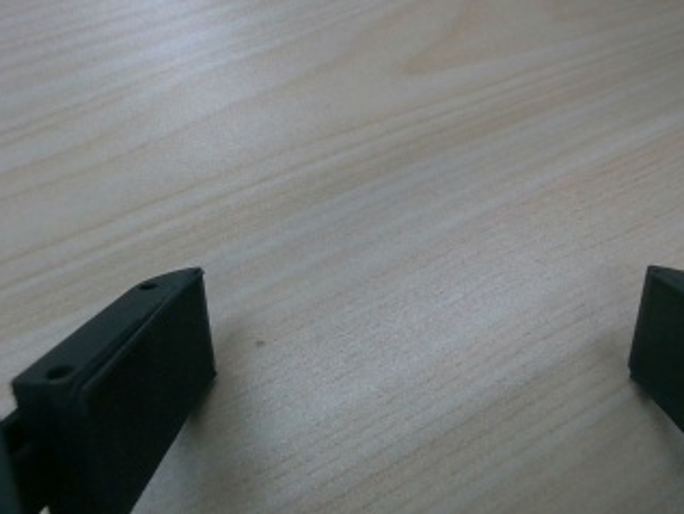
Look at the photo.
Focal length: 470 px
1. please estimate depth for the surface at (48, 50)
155 mm
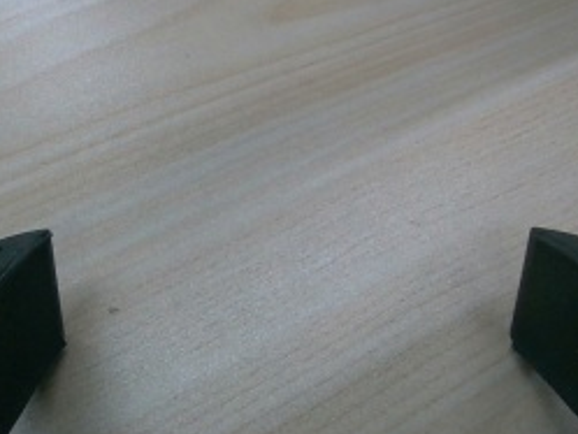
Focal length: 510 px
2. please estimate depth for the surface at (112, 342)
99 mm
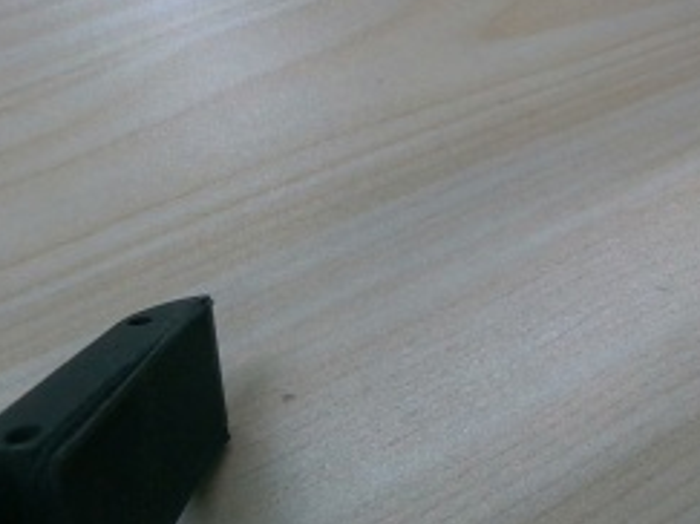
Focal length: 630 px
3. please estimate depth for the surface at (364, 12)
149 mm
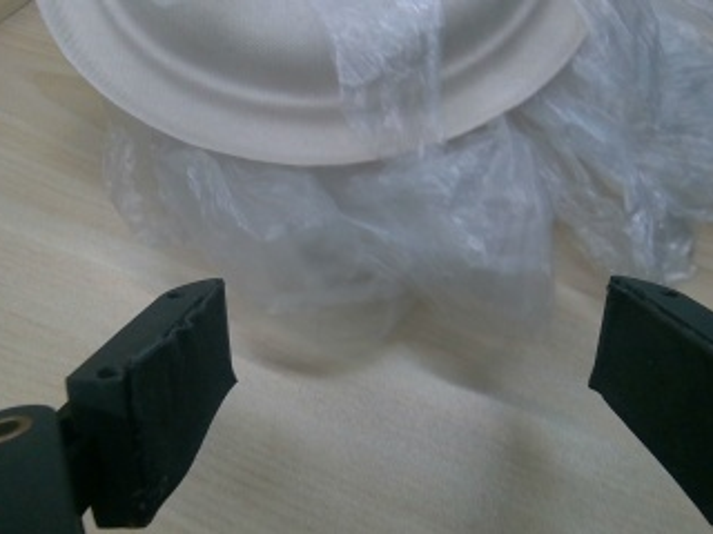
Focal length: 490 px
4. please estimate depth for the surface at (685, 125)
180 mm
